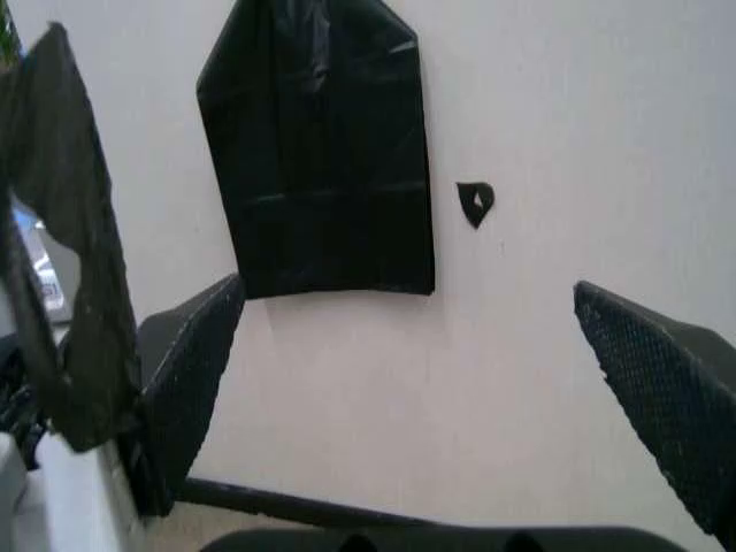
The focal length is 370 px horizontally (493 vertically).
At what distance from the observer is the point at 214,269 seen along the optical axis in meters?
0.648

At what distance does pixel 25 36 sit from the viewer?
24.52 inches

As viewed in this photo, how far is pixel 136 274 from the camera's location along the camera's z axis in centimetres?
71.4

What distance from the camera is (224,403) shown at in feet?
2.445

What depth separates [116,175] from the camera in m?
0.657

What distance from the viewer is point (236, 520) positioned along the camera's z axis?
31.87 inches
